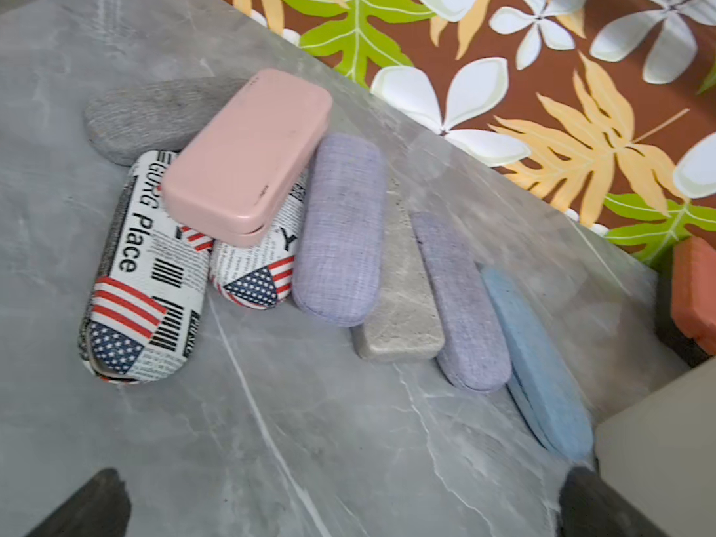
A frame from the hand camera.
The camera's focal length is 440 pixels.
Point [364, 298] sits 296 millimeters from the camera.
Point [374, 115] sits 525 millimeters from the camera.
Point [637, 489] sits 334 millimeters from the camera.
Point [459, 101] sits 575 millimeters from the camera.
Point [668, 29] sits 474 millimeters from the camera.
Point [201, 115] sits 345 millimeters from the camera.
